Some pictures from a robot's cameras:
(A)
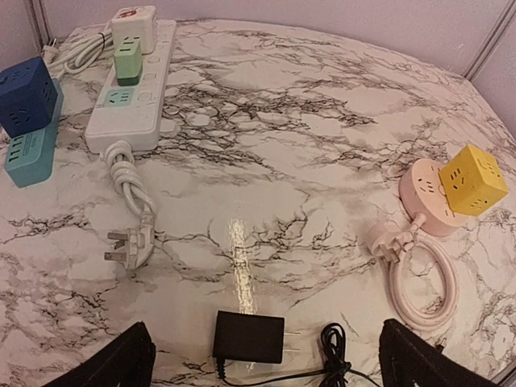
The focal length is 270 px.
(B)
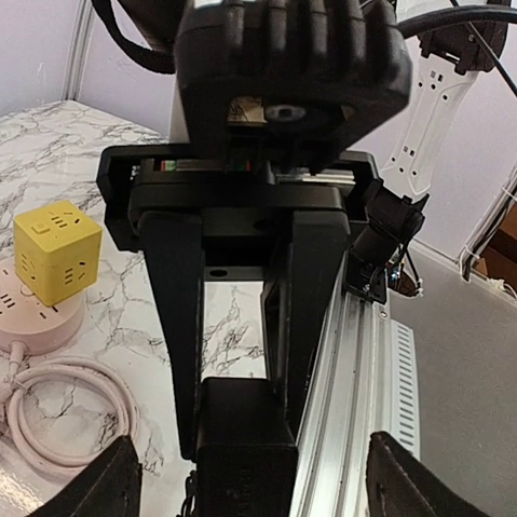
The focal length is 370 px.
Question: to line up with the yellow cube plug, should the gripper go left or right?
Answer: Left.

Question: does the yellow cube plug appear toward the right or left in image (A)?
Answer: Right.

